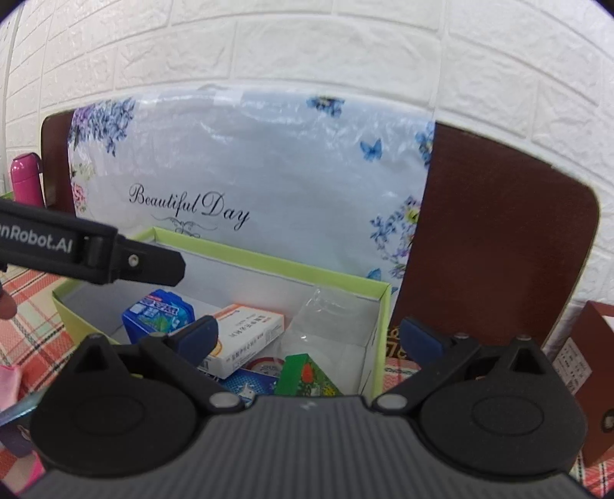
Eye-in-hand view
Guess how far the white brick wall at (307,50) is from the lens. ~0.219m
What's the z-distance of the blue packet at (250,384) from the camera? ~0.202m
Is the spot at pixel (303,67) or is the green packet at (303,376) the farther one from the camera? The spot at pixel (303,67)
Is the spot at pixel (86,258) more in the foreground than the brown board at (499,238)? Yes
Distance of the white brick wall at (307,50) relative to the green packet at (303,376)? ~0.280m
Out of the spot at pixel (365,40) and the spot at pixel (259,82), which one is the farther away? The spot at pixel (259,82)
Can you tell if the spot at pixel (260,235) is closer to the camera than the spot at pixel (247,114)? No
